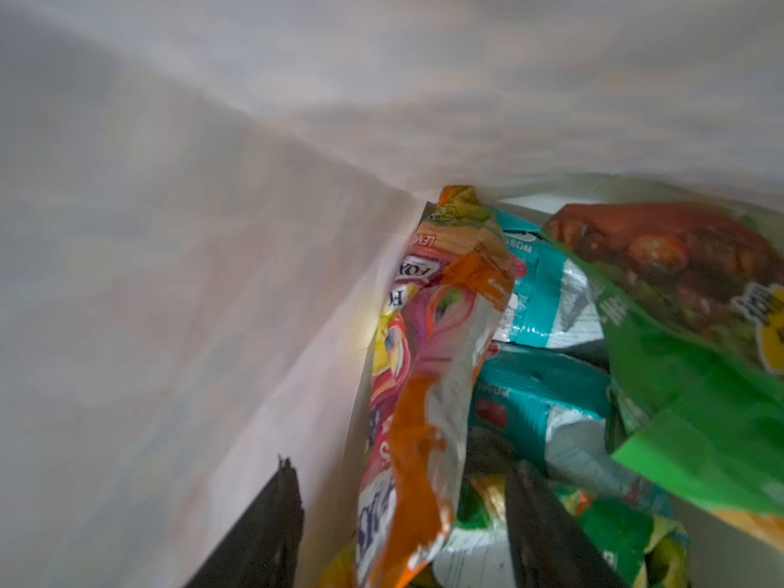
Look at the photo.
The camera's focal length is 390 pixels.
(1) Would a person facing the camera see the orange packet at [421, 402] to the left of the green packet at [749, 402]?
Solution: no
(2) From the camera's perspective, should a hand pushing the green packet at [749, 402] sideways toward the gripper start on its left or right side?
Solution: right
